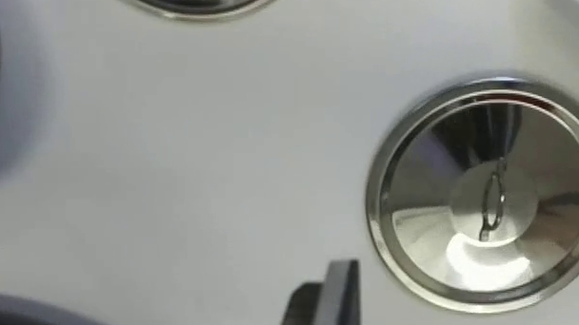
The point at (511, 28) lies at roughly 251 mm from the camera.
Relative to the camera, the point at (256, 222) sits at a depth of 286 mm.
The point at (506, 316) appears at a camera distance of 287 mm.
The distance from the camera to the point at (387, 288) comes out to 289 mm.
